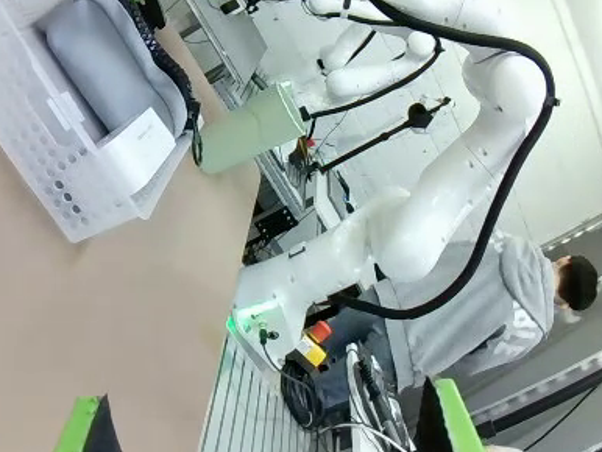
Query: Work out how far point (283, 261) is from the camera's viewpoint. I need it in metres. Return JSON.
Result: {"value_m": 1.038}
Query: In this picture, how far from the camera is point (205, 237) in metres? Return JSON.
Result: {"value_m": 0.715}
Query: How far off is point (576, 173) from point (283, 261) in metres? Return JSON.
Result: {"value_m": 3.318}
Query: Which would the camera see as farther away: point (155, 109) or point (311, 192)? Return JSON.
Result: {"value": "point (311, 192)"}
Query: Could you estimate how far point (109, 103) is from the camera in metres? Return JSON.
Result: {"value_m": 0.557}
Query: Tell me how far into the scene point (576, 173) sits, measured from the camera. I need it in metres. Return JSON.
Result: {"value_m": 3.665}
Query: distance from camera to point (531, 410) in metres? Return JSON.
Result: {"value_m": 0.666}
